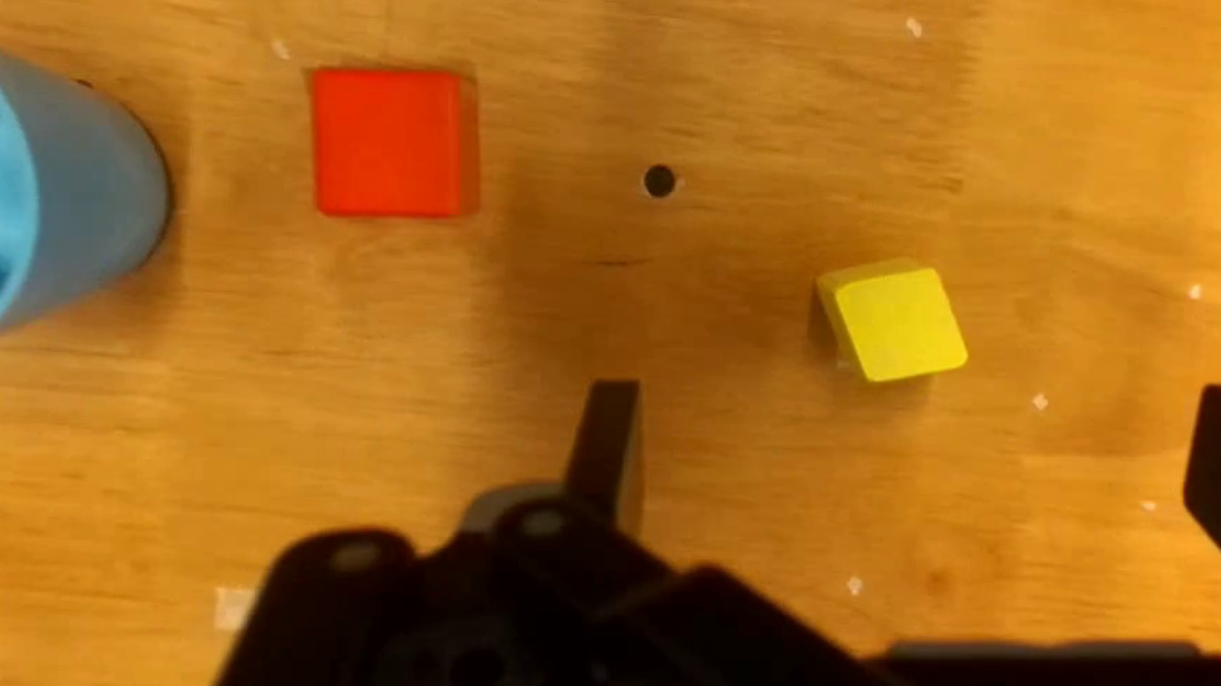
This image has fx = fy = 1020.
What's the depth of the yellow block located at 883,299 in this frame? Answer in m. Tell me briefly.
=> Estimated at 0.303 m.
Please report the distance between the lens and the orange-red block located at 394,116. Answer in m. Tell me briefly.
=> I'd say 0.275 m.
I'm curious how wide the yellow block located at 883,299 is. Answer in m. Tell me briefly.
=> It measures about 0.035 m.
